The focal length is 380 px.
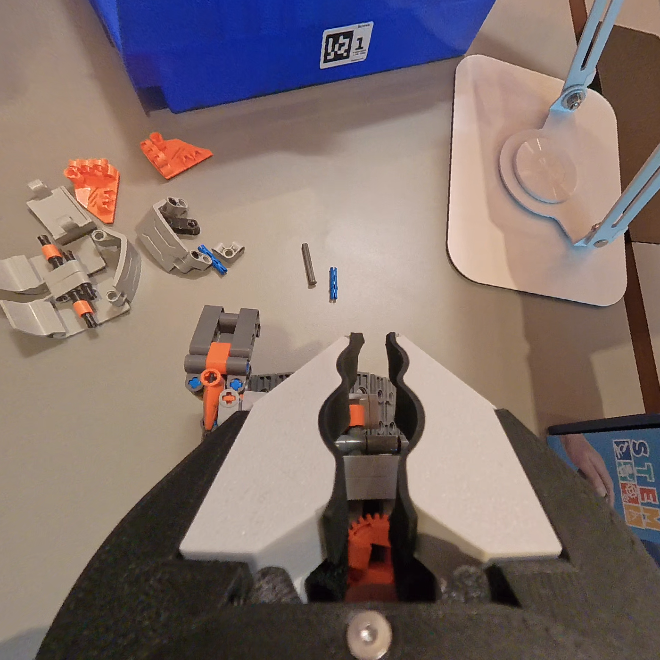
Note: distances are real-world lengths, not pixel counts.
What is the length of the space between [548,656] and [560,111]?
1.441 feet

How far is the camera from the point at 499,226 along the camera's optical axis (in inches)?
12.35

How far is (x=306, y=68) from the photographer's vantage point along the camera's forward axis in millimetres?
315

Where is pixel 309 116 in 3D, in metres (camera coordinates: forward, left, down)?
(0.328, 0.013, -0.166)

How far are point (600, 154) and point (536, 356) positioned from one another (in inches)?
8.45

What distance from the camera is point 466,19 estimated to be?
1.071 feet

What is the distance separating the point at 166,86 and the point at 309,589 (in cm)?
31.3

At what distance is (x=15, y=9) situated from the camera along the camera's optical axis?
1.059 feet

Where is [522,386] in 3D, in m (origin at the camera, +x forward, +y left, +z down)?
(0.275, -0.150, 0.045)

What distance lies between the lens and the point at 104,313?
25.8cm

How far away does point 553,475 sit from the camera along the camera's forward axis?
6.9 cm

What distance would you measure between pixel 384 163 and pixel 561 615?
327 mm

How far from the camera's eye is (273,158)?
31.2cm

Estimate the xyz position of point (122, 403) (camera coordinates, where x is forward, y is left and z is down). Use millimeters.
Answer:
(245, 124, 47)

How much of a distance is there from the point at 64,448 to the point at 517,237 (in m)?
0.352

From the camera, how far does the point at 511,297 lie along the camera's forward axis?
0.979 ft

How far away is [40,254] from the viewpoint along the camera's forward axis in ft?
0.882
